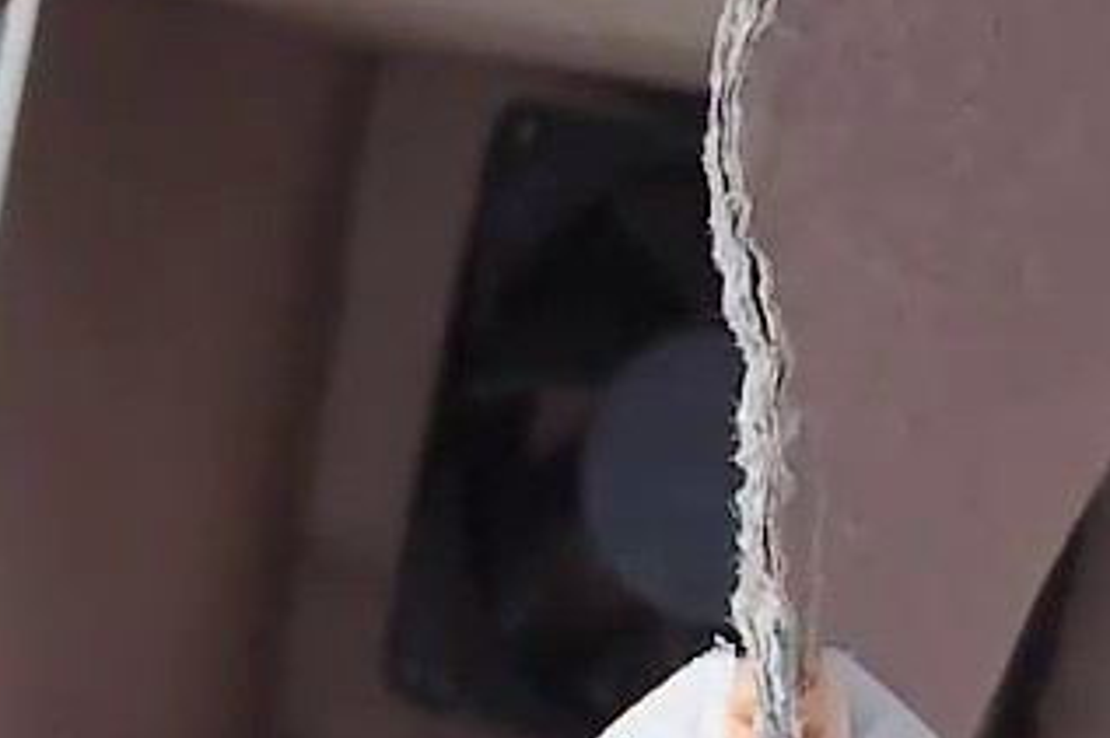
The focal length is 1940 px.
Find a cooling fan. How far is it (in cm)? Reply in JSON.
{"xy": [604, 473], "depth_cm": 29.9}
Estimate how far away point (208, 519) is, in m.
0.31
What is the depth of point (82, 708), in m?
0.29
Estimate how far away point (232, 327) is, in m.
0.31
